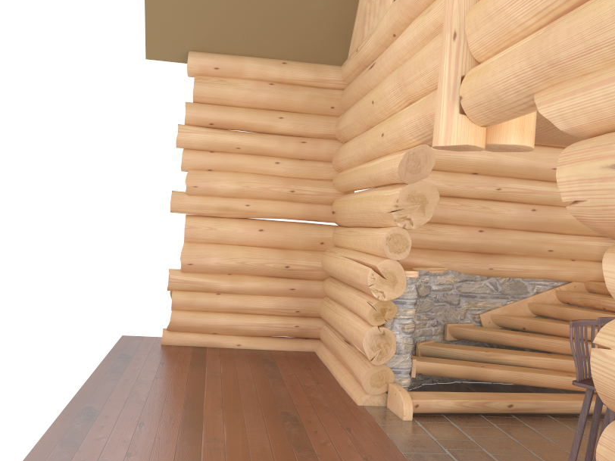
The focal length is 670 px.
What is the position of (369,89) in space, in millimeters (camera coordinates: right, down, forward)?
(795, -1811, 8675)

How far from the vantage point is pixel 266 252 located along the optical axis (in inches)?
401

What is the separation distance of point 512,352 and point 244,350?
156 inches

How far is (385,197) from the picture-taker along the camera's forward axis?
7.31 m

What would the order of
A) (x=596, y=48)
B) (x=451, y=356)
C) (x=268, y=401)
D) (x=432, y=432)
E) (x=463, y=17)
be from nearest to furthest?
(x=596, y=48) < (x=463, y=17) < (x=432, y=432) < (x=268, y=401) < (x=451, y=356)

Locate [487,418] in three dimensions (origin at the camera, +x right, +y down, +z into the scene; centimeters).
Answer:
(192, 201, 710)

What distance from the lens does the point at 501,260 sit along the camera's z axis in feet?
28.9

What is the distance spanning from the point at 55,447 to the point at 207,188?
523cm

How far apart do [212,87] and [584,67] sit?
7.24 metres

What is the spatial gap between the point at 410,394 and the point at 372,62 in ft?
14.1

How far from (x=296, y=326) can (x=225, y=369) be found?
6.15 ft

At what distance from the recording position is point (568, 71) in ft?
11.6

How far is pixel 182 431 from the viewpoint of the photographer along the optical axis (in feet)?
19.7

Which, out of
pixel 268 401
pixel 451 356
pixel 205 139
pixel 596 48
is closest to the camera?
pixel 596 48

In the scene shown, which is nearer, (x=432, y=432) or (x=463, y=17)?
(x=463, y=17)

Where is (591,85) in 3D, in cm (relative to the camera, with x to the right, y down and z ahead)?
(137, -70, 324)

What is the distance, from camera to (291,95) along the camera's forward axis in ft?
33.1

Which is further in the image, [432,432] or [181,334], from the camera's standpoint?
[181,334]

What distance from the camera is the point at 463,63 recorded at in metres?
5.00

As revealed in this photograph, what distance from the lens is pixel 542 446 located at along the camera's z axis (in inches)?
246

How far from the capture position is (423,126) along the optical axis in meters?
5.88

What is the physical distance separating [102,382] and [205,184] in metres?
3.52

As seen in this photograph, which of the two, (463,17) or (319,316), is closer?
(463,17)
